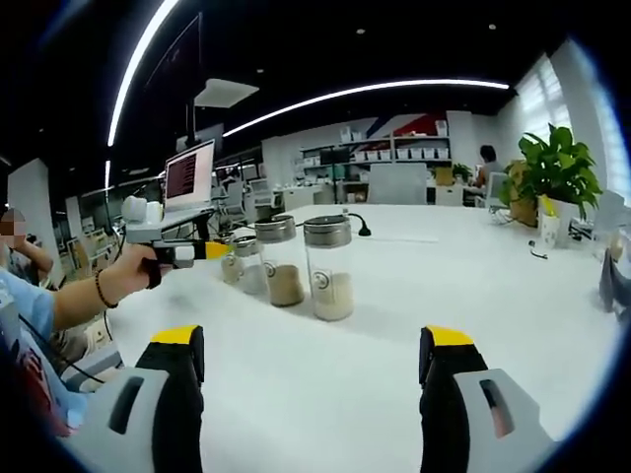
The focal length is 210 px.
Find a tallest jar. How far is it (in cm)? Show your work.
Pixel: (281, 251)
Opposite edges: (264, 265), (300, 257)
Size in pixels = √((300 − 264)² + (265 − 257)²) = 37 px
Physical size ≈ 4.9 cm
Depth = focal length × physical size / size in pixels = 210 × 4.9 / 37 = 27.8 cm
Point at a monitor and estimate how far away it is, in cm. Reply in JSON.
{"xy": [189, 179], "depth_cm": 66.8}
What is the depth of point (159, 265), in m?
0.264
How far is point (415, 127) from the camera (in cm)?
411.9
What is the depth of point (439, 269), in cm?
32.9
